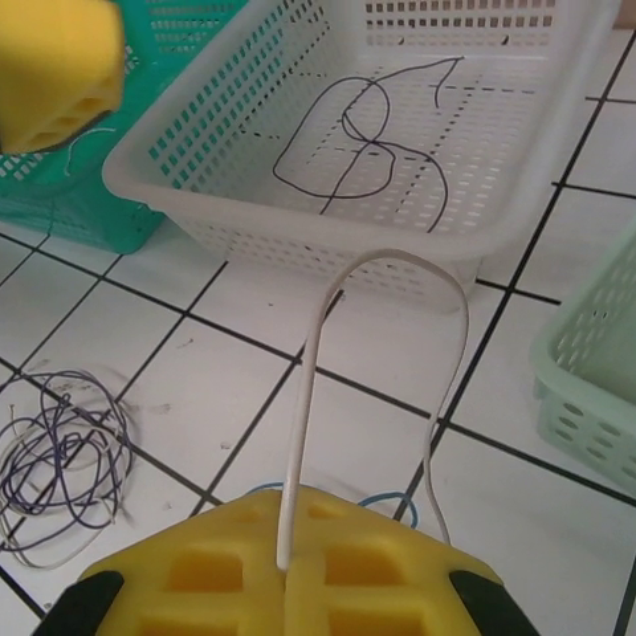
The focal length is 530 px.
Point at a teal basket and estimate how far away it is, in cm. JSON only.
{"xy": [51, 192], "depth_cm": 34.5}
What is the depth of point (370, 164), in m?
0.42
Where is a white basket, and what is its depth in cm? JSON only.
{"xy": [198, 158], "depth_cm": 39.4}
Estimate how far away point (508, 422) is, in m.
0.28
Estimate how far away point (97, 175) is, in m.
0.35
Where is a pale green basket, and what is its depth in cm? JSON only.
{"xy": [615, 357], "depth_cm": 27.9}
